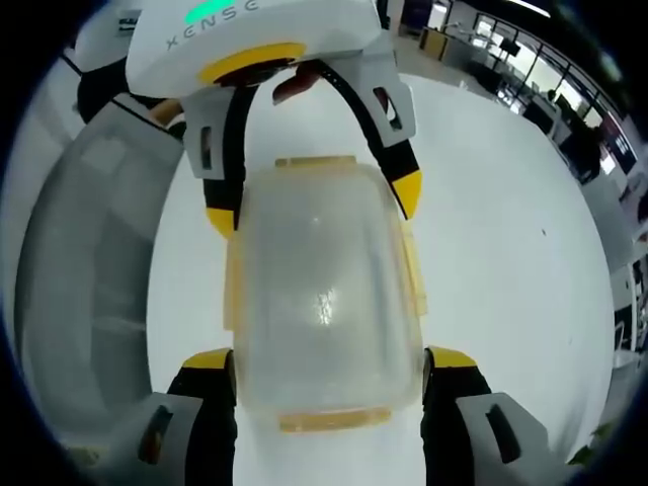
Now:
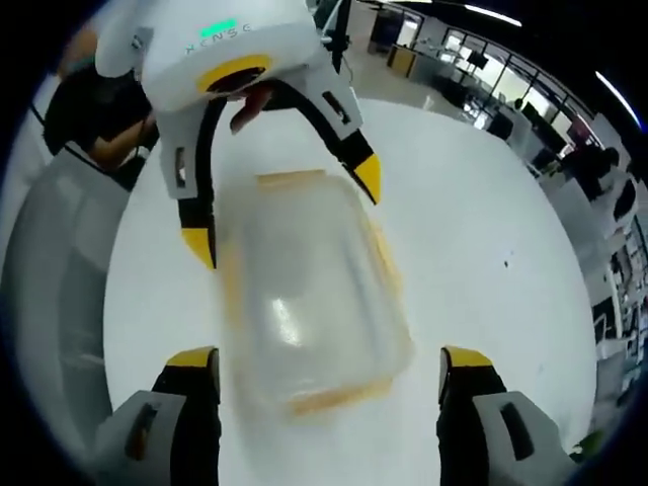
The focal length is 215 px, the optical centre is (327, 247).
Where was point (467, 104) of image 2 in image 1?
[501, 91]
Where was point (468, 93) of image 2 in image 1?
[501, 80]
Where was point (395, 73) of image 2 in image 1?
[428, 56]
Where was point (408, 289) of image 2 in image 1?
[467, 239]
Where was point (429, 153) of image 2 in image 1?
[474, 128]
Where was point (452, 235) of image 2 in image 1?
[498, 200]
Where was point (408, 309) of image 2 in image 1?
[468, 257]
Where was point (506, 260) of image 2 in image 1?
[543, 233]
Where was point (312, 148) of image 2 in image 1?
hidden
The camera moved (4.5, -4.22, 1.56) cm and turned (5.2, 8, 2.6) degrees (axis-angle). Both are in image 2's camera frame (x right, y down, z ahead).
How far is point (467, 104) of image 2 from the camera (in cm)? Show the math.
Match in image 1: (501, 91)
Lens distortion: too large to triangulate
Depth by eye ≈ 279.1 cm
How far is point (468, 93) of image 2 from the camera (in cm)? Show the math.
Match in image 1: (501, 80)
Lens distortion: too large to triangulate
Depth by eye ≈ 246.3 cm
